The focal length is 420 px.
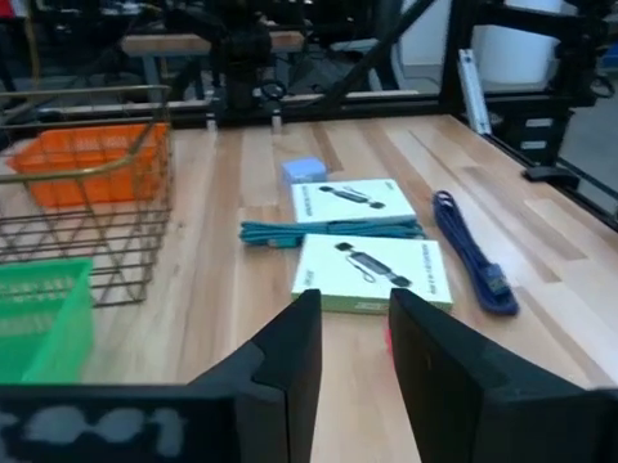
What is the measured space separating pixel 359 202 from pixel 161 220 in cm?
20.5

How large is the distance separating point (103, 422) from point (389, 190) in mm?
428

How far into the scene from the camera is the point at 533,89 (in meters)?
0.78

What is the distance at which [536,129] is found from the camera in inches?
29.88

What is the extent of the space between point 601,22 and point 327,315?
2.372ft

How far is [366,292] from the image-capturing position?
0.997ft

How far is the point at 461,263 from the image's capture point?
1.166 ft

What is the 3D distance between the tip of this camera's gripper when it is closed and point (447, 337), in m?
0.04

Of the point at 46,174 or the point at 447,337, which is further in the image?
the point at 46,174

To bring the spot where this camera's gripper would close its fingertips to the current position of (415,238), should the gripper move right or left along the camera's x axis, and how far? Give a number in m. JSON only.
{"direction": "right", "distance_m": 0.083}

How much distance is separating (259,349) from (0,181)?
0.23m

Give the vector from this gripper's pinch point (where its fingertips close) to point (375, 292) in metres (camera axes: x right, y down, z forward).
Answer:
(0.035, 0.024, 0.195)

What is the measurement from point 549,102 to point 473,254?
1.805 ft

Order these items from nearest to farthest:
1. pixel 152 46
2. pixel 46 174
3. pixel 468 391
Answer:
pixel 468 391, pixel 46 174, pixel 152 46

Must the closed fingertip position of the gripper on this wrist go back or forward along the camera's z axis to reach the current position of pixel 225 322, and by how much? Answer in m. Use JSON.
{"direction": "forward", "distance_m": 0.193}

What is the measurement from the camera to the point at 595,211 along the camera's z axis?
0.42 metres

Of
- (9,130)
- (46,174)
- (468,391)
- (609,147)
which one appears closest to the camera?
(468,391)

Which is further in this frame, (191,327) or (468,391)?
(191,327)

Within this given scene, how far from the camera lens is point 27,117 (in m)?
0.71

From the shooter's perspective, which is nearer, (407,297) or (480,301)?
(407,297)

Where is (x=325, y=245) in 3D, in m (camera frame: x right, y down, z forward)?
(0.014, 0.012, 0.361)

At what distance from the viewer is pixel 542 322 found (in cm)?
29.0

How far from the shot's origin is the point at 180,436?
0.04 m

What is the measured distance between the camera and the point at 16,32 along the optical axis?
404.0 centimetres

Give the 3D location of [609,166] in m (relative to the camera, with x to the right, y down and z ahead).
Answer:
(1.917, -0.414, 2.576)

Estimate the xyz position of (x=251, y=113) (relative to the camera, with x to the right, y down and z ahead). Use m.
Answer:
(-0.094, -0.195, 0.696)

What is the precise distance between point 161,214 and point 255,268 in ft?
0.49
